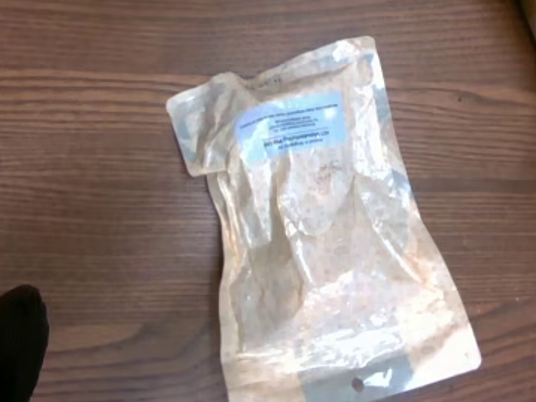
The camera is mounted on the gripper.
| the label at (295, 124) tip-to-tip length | 0.072 meters |
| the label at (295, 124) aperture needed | 0.032 meters |
